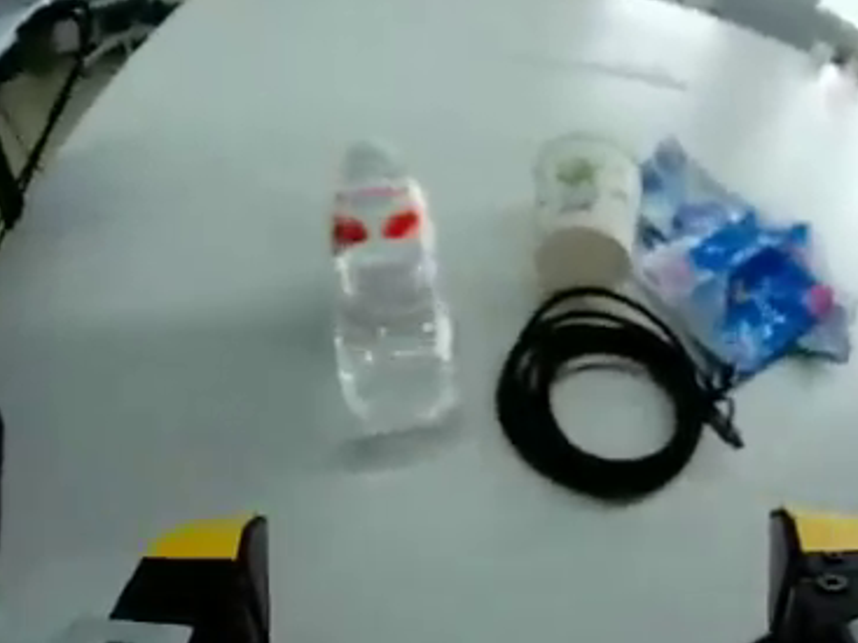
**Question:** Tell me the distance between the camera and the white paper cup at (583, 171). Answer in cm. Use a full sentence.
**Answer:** From where the picture was taken, the white paper cup at (583, 171) is about 27.5 cm away.

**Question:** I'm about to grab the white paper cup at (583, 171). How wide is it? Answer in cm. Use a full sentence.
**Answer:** A gripper closing on the white paper cup at (583, 171) needs an opening of about 5.7 cm.

